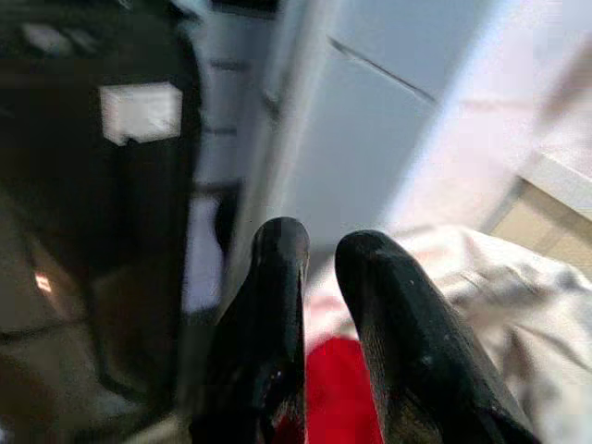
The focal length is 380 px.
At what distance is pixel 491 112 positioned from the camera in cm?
24.8

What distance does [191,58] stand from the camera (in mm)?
320

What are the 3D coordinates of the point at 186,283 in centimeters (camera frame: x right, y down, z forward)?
(-15.9, 9.9, 55.3)

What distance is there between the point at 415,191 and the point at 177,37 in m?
0.226

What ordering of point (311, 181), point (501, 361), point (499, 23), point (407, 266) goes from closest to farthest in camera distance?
point (407, 266) < point (499, 23) < point (501, 361) < point (311, 181)

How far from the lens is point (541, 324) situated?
291 mm

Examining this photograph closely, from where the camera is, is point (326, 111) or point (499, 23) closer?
point (499, 23)

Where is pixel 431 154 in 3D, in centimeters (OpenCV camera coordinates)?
(9.6, -4.4, 25.9)

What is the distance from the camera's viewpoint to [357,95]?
0.301 metres

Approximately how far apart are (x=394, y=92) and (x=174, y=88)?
0.615 feet

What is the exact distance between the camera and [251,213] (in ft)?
1.506

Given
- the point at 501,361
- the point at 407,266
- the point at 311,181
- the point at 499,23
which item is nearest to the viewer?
the point at 407,266

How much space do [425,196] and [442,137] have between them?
0.045m

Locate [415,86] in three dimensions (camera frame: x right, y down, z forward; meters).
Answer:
(0.085, -0.090, 0.258)

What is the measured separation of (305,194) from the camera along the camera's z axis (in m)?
0.381

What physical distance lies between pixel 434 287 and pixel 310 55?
29.7 cm

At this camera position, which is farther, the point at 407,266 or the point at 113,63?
the point at 113,63

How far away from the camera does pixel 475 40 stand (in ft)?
0.723

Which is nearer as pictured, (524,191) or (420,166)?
(420,166)

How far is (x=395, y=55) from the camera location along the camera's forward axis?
26.6cm

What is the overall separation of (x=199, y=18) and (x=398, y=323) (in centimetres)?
31.5

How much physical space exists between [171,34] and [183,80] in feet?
0.129

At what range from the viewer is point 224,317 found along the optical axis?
0.069 m
